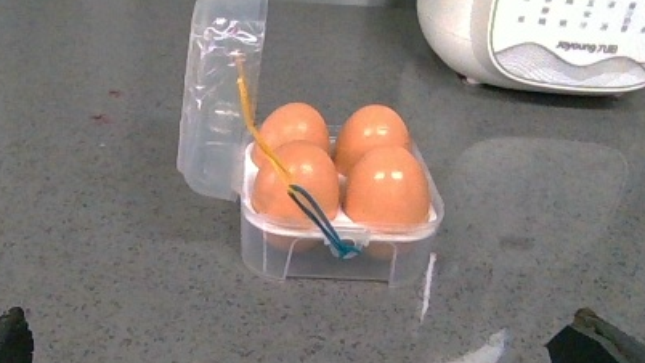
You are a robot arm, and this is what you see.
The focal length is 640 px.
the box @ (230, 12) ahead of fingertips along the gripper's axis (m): 0.193
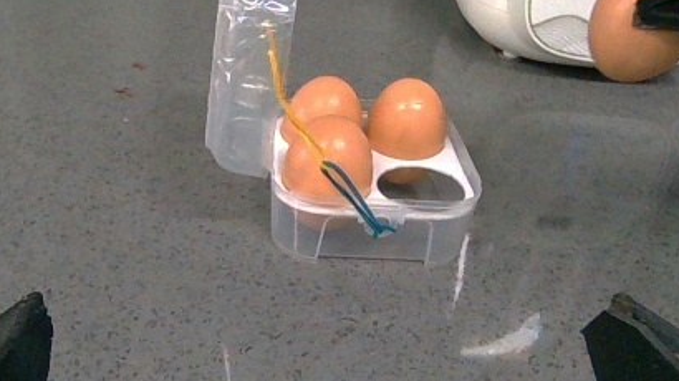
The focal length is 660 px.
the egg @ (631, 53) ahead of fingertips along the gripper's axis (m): 0.156
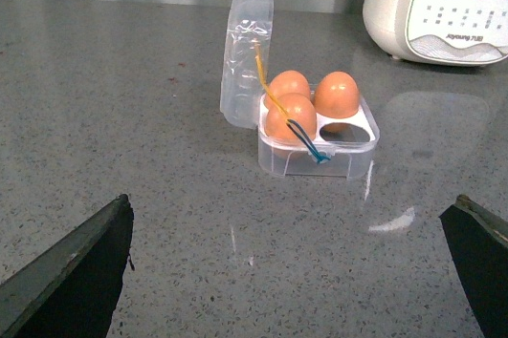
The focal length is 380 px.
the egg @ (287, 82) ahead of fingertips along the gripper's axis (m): 0.238
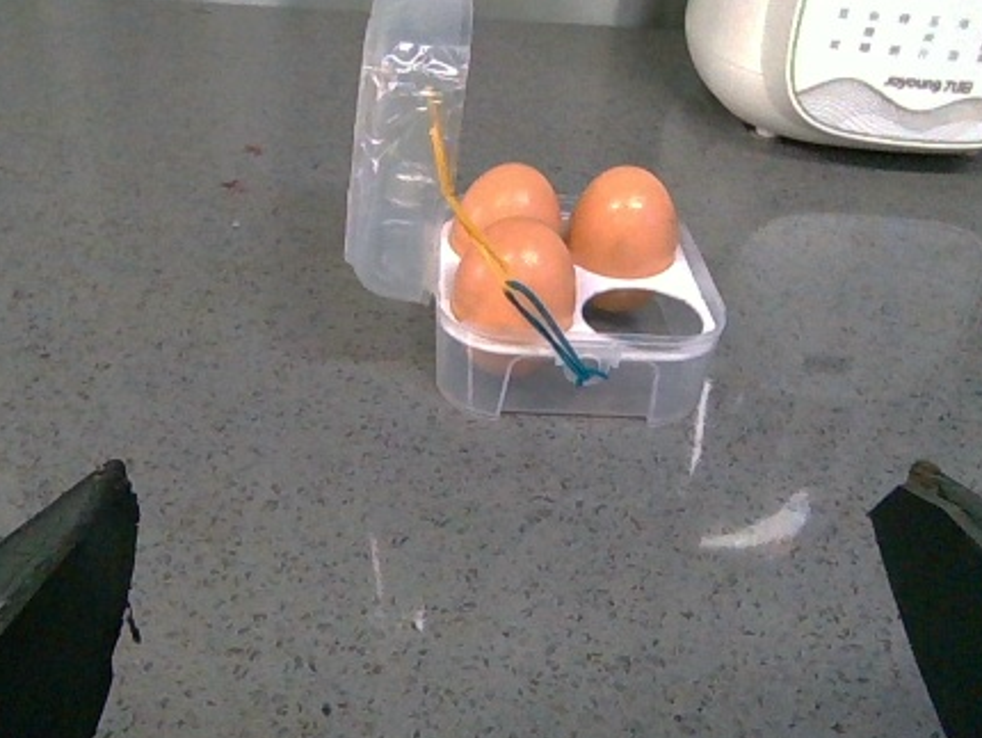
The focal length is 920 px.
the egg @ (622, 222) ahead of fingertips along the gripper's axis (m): 0.225
